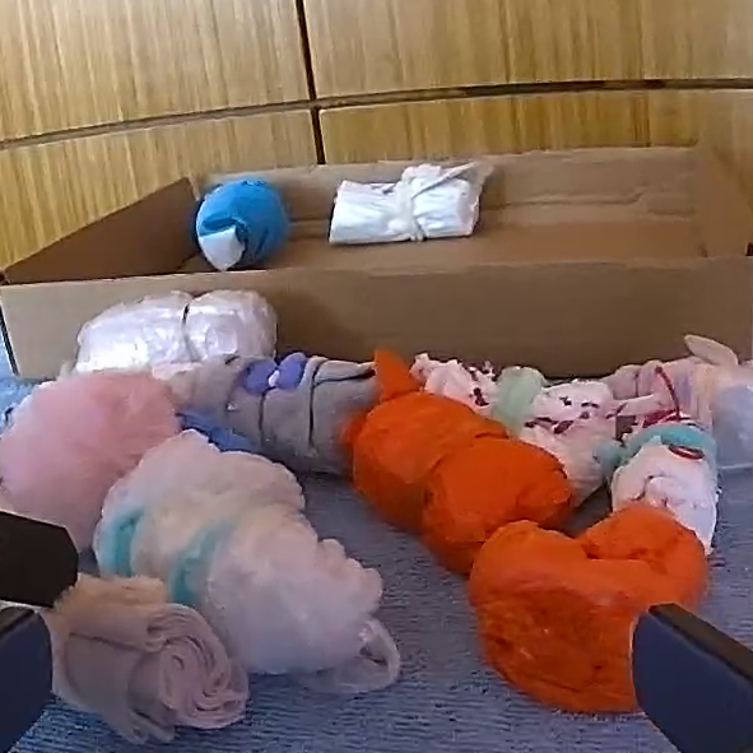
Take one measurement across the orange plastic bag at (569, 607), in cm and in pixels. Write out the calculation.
Actual span ~ 4.5 cm
Opposite edges: (522, 689), (628, 506)
Span in pixels = sqrt((628 - 522)**2 + (689 - 506)**2) = 211 px
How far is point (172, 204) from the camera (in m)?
0.544
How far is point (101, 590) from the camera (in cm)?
18.8
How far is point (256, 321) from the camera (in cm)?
32.9
